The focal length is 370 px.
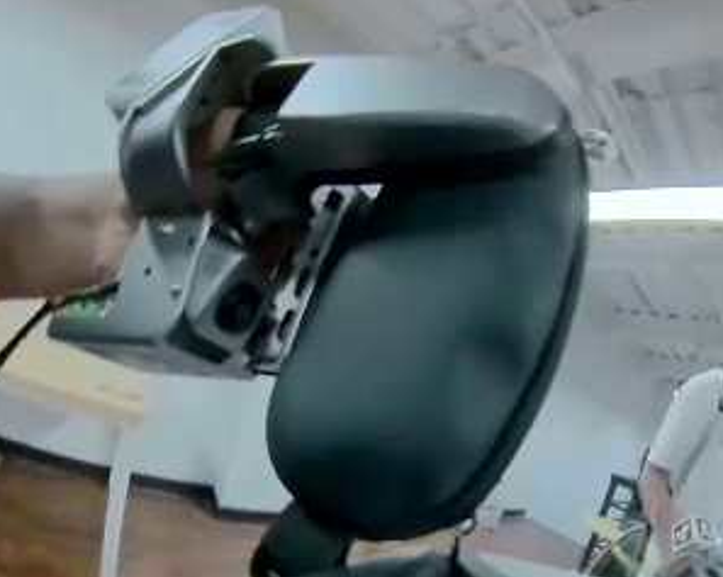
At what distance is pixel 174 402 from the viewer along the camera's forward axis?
2036 millimetres

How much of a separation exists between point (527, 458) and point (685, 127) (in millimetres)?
3434

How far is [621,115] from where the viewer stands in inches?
68.99

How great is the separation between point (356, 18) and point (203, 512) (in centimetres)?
312.7

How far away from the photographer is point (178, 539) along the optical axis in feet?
5.22

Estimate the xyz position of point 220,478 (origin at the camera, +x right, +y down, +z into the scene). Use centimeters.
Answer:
(-90.6, 110.6, 205.3)

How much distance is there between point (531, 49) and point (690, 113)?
0.94m

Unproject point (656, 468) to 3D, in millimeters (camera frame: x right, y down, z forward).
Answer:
(750, 453, 671)

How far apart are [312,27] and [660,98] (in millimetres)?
2121

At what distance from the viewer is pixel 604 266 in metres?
2.77

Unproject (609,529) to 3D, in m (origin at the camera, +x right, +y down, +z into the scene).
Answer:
(1.322, 1.313, 1.423)

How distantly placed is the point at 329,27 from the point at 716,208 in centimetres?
252.0

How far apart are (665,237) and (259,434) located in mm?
3330

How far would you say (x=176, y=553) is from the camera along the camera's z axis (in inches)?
57.97

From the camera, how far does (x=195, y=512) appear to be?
75.54 inches

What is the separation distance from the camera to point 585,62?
1310mm

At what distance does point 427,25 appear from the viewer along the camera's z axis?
77.90 inches

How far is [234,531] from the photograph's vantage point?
184.8cm
